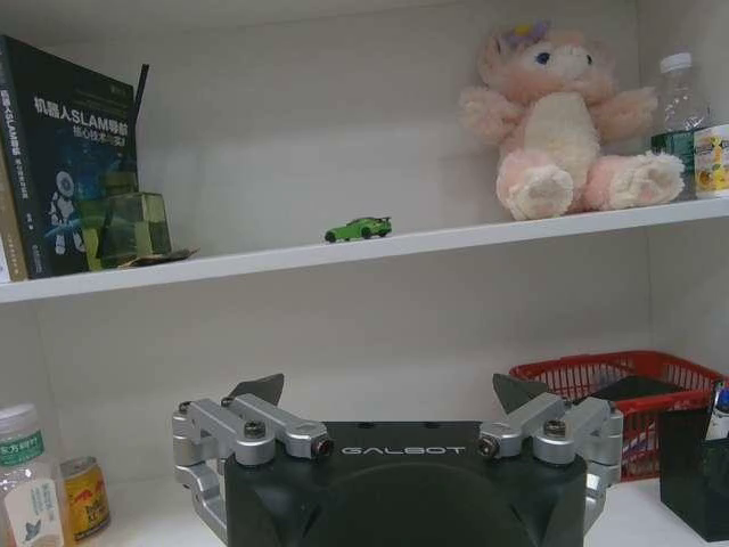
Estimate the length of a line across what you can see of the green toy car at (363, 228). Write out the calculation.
Actual size ≈ 7.7 cm
Edge pixels: (326, 233), (390, 225)
Apparent size = √((390 − 326)² + (233 − 225)²) = 64 px
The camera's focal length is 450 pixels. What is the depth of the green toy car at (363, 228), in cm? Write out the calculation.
Distance from the camera = focal length × actual size ÷ apparent size = 450 × 7.7 ÷ 64 = 54.1 cm
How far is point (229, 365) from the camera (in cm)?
70.2
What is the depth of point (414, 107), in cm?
66.7
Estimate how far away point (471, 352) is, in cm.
71.1
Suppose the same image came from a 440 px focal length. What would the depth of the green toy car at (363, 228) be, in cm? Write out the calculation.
Distance from the camera = focal length × actual size ÷ apparent size = 440 × 7.7 ÷ 64 = 52.9 cm
